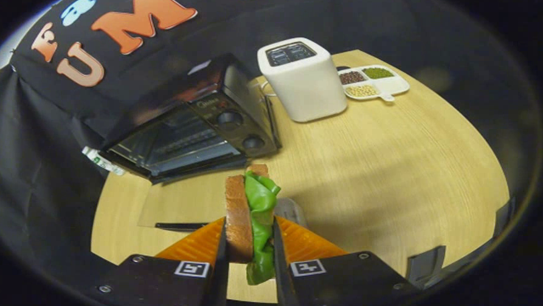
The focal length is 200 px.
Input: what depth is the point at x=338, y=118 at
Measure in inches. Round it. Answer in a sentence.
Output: Along the camera's viewing axis, the point at x=338, y=118 is 15in out.
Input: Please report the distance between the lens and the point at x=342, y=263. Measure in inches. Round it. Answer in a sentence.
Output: Looking through the camera, the point at x=342, y=263 is about 3in away.
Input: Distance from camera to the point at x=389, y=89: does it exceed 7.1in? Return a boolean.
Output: true
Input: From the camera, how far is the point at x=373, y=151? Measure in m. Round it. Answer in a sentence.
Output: The point at x=373, y=151 sits 0.30m from the camera.
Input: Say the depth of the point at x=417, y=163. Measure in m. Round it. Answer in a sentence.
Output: Looking through the camera, the point at x=417, y=163 is about 0.25m away.
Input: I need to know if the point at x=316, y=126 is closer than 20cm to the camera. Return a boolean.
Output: false
